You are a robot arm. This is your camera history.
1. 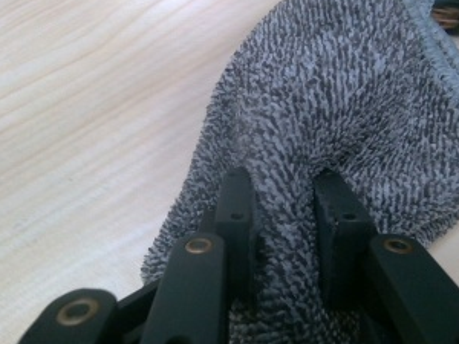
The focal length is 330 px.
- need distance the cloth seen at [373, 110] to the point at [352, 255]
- 0.042 m
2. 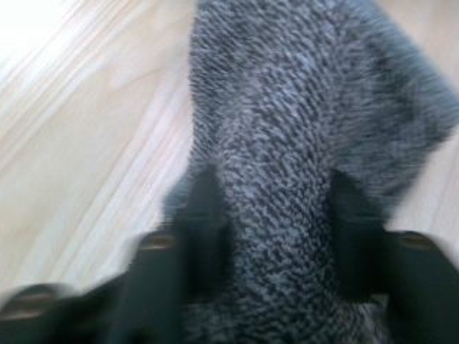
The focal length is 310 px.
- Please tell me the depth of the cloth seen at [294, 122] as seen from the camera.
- 0.083 m
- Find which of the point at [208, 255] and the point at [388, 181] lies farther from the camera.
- The point at [388, 181]
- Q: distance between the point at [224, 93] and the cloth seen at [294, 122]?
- 0.024 m
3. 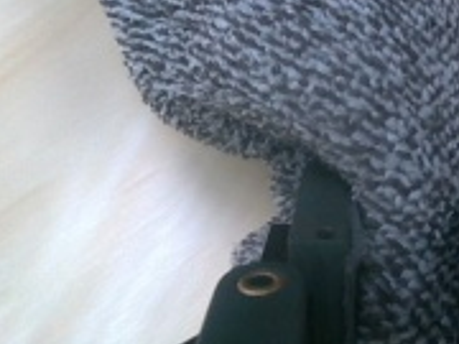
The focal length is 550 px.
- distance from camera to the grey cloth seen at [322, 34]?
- 0.083 m
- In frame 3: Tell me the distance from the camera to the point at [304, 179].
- 0.090 m
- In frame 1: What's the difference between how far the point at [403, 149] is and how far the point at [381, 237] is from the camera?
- 0.022 m
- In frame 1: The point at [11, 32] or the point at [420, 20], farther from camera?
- The point at [11, 32]
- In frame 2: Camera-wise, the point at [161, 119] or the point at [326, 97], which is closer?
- The point at [326, 97]
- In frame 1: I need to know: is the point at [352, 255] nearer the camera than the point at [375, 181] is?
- Yes
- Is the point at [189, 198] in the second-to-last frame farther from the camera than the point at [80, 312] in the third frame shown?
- No
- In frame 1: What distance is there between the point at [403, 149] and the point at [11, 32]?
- 0.196 m
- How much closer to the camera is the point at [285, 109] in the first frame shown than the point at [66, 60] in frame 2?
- 0.053 m
